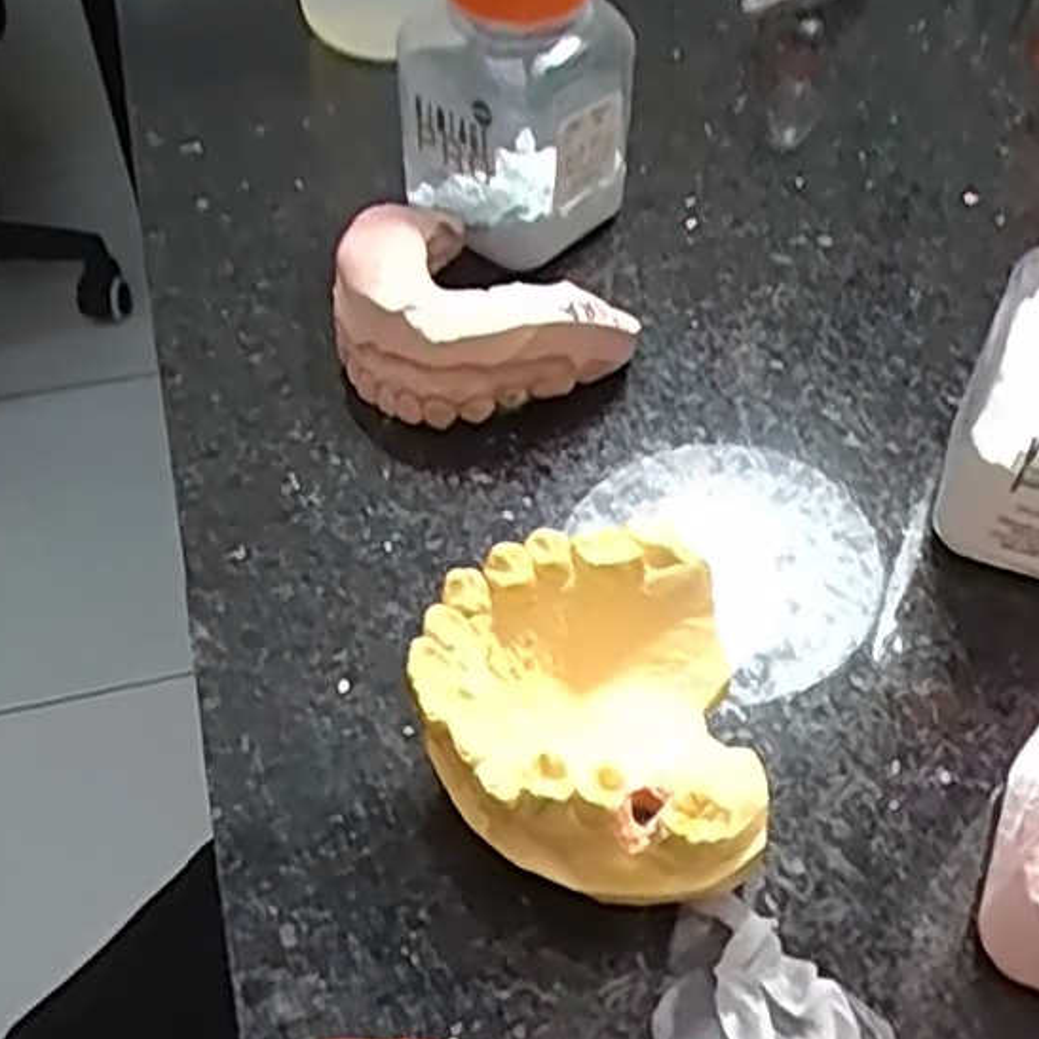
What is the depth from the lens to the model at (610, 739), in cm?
18.9
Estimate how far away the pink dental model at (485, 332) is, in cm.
25.1
